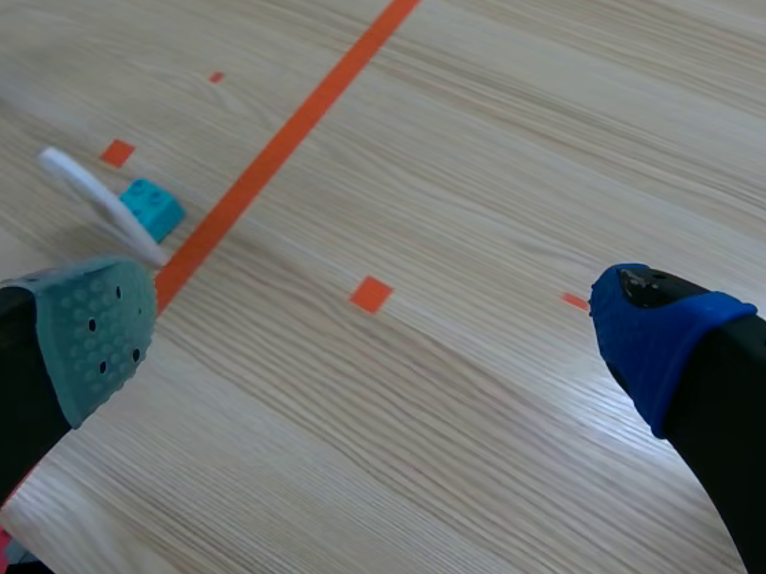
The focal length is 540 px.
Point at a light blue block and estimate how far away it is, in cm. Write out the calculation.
Position in the image: (153, 205)
Edges: (130, 184), (172, 227)
Size in pixels = sqrt((172 - 130)**2 + (227 - 184)**2) = 60 px
Real size ~ 3.9 cm
Depth = focal length * real size / size in pixels = 540 * 3.9 / 60 = 35.1 cm
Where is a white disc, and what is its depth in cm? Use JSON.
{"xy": [103, 206], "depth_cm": 34.2}
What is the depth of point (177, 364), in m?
0.31
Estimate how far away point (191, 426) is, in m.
0.30
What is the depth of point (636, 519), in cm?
26.7
